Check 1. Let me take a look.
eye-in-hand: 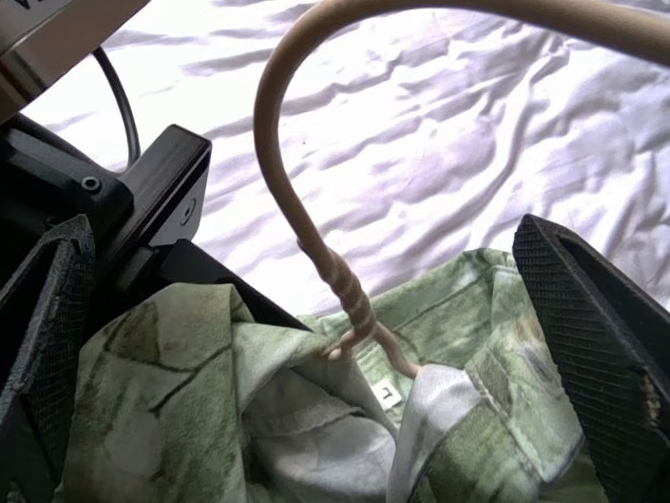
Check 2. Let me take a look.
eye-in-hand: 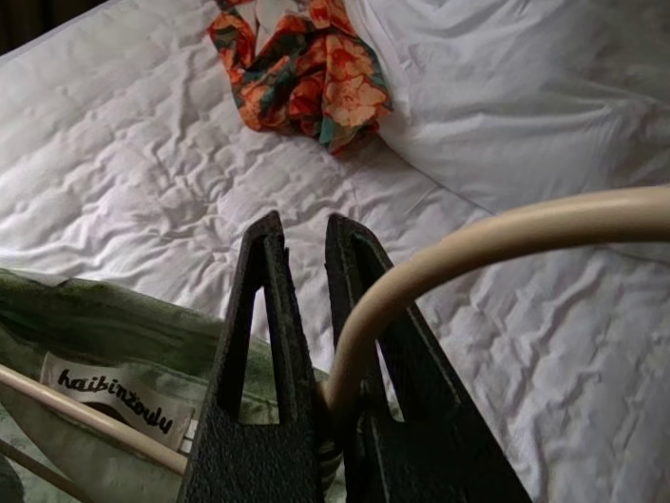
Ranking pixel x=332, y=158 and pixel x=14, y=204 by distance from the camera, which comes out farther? pixel x=332, y=158
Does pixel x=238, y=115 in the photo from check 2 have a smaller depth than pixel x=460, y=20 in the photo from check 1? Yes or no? No
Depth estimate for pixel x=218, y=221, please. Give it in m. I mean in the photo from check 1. 0.542
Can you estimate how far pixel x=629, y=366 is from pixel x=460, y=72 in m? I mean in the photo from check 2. 0.484
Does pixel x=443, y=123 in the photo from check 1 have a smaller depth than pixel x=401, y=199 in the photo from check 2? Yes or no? Yes
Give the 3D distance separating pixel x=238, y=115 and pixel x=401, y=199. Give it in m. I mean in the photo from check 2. 0.303
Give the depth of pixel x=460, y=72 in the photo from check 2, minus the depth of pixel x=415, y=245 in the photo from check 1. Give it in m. 0.371
